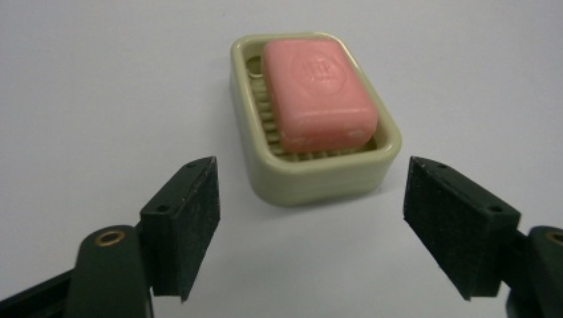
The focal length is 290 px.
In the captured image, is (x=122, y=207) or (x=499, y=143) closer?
(x=122, y=207)

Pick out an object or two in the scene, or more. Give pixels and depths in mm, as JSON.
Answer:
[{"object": "pink soap bar", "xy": [318, 93], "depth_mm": 156}, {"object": "pale green ribbed soap dish", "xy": [319, 175], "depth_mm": 149}]

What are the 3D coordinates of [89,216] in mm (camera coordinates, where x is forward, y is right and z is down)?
(153, -102, 31)

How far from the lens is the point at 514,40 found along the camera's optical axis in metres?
0.30

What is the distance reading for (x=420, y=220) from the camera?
94 millimetres

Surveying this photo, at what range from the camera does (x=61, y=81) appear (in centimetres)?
20.8

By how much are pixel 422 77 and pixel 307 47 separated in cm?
12.8

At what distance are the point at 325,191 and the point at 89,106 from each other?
0.17m

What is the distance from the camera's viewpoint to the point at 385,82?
242 mm

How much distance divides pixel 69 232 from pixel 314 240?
0.13 metres

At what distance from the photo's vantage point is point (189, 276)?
0.08m

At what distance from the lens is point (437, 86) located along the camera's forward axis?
0.24 m

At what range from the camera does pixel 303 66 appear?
16.8cm

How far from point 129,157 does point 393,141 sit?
0.516 feet

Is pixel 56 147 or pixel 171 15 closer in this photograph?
pixel 56 147

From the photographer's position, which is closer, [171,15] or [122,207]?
[122,207]

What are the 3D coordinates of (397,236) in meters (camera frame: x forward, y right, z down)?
(0.162, 0.065, 0.044)

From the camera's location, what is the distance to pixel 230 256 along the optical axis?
14.7 cm
